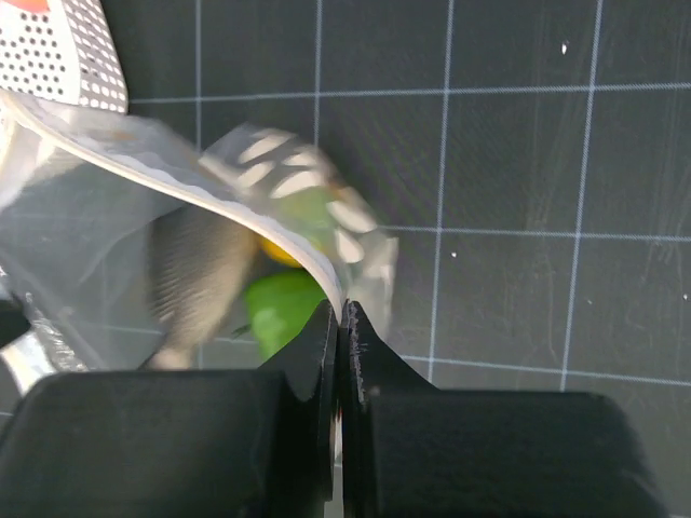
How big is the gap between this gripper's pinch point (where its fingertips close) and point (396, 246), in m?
0.206

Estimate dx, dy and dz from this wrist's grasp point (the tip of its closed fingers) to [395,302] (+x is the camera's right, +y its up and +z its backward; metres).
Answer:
(0.043, -0.019, -0.205)

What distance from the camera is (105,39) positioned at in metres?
0.356

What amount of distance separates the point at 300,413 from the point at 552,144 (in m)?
0.332

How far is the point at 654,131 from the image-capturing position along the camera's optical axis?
0.302m

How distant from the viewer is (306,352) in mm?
94

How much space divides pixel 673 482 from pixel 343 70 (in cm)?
41.5

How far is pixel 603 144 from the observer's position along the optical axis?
30.9cm

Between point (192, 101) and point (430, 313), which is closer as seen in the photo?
point (430, 313)

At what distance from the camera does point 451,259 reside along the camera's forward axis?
1.120 ft

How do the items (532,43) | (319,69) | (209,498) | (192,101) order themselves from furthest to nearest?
(192,101) → (319,69) → (532,43) → (209,498)

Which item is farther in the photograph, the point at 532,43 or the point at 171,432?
the point at 532,43

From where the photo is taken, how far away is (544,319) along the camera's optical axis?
33.2 centimetres

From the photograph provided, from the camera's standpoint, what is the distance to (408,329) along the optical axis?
35.5 cm

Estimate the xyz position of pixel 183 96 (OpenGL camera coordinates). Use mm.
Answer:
(-146, 144, -374)

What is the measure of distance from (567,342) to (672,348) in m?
0.073

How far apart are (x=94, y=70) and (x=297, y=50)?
0.521ft

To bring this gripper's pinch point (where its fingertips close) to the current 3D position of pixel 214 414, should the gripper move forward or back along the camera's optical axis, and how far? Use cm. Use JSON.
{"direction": "back", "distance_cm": 11.7}

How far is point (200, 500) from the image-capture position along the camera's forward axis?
0.095 ft

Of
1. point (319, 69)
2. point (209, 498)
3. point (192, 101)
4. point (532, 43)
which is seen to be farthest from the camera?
point (192, 101)

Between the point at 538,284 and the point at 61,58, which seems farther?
the point at 61,58

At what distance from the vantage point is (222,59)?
362 mm

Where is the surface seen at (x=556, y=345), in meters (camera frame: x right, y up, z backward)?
(0.165, -0.069, -0.332)

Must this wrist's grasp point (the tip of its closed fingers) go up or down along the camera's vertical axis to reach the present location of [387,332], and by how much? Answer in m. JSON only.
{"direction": "down", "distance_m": 0.043}

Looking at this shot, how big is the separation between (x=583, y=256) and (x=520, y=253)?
46 mm

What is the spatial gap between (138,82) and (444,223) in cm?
30.1

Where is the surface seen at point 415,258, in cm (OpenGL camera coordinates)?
(5.6, 0.0, -34.7)
